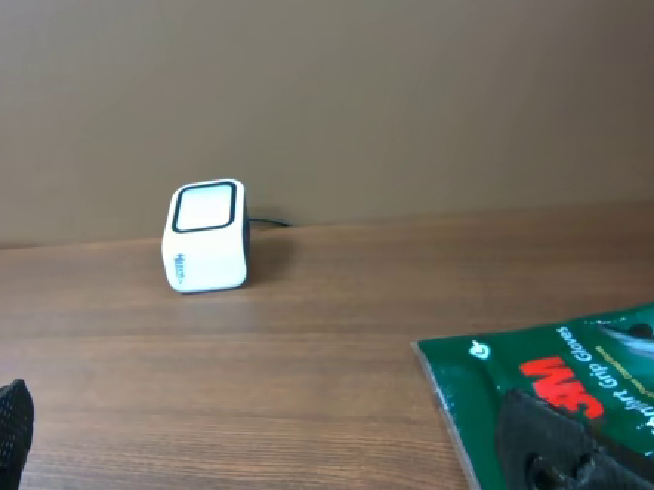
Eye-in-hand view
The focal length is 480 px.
> The scanner — how wide is it in reality? Use a full sentence.
The scanner measures 92 millimeters across.
> What's the camera's distance to the packet? Use a full sentence.
The camera is separated from the packet by 311 millimeters.
